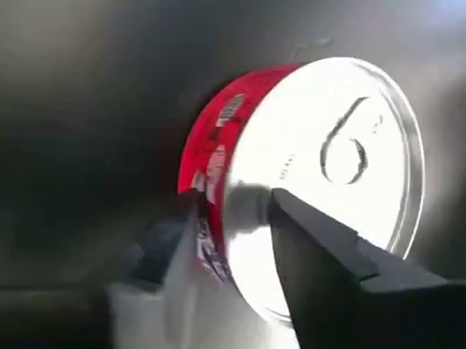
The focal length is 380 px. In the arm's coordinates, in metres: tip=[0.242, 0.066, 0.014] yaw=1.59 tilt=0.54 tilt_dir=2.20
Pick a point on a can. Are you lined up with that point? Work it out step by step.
Can: pixel (305, 129)
Where the gripper would land: (238, 204)
Offset right in the picture: about 0.018 m
Offset up in the picture: about 0.022 m
Picture right, in the arm's axes = (cos(yaw), sin(yaw)) = (cos(1.59), sin(1.59)) = (-0.019, 1.000)
Picture up, in the arm's axes = (-sin(yaw), cos(yaw)) = (-1.000, -0.019)
Move = offset right * picture right + offset up * picture up = 0.018 * (-0.019, 1.000) + 0.022 * (-1.000, -0.019) = (-0.022, 0.018) m
Target = tip + move = (0.242, 0.066) + (-0.022, 0.018) = (0.220, 0.084) m
Length of the move = sqrt((-0.022)^2 + 0.018^2) = 0.028 m
Lined up (within 0.02 m)? 0.028 >= 0.02, so no
